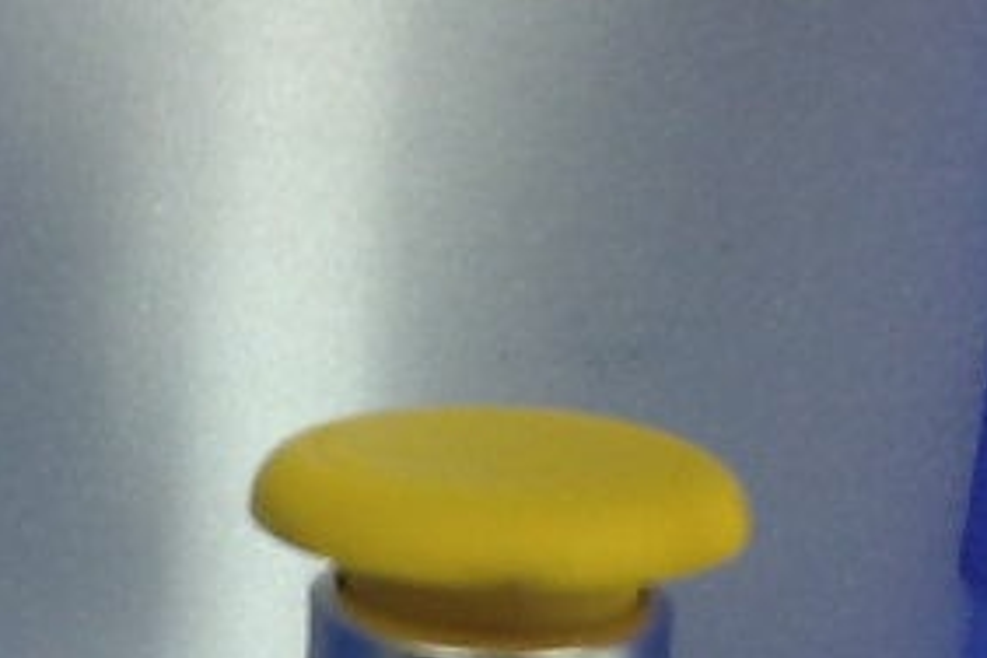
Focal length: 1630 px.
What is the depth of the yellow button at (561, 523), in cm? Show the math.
True span ≈ 4.2 cm
Endpoints: (260, 523), (747, 523)
Span in pixels = 747 - 260 = 487 px
Distance = focal length · true span / span in pixels = 1630 · 4.2 / 487 = 14.1 cm
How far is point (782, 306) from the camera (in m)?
0.205
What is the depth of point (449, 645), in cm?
12.9
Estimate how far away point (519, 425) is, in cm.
15.8
